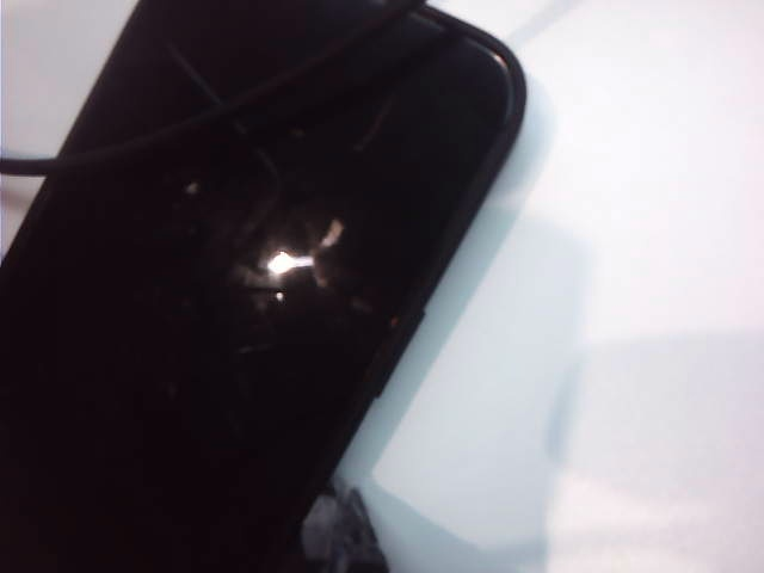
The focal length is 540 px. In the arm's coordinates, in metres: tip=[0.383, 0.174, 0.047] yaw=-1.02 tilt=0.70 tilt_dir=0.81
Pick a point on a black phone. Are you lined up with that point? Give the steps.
Black phone: at (213, 299)
Where the gripper would land, going straight down: (354, 482)
Gap right in the picture ≈ -0.028 m
Gap up in the picture ≈ 0.035 m
Picture right, in the arm's axes = (cos(yaw), sin(yaw)) = (cos(-1.02), sin(-1.02)) = (0.523, -0.852)
Picture up, in the arm's axes = (-sin(yaw), cos(yaw)) = (0.852, 0.523)
Move = gap right × picture right + gap up × picture up = -0.028 × (0.523, -0.852) + 0.035 × (0.852, 0.523) = (0.015, 0.042) m
New position = tip + move = (0.383, 0.174) + (0.015, 0.042) = (0.398, 0.216) m
Distance to move = √(0.015² + 0.042²) = 0.045 m
Lined up (within 0.02 m)? 0.045 ≥ 0.02, so no
